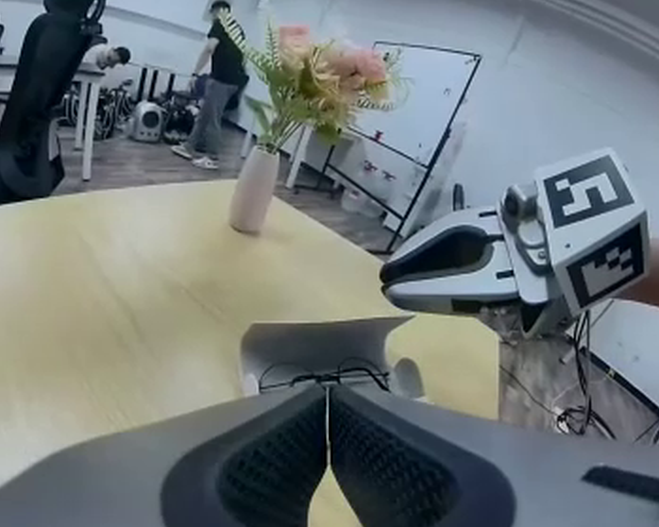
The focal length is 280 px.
**Give the pixel coordinates of any case. Format: JSON**
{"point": [291, 344]}

**For the log: distance between the spot at (172, 108) and the spot at (427, 76), in feet? Roughly is fine. Format: JSON**
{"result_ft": 10}

**Please estimate how far the spot at (361, 85) lies from the spot at (431, 180). (in feet) Roughly is fine. Format: JSON**
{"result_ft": 10}

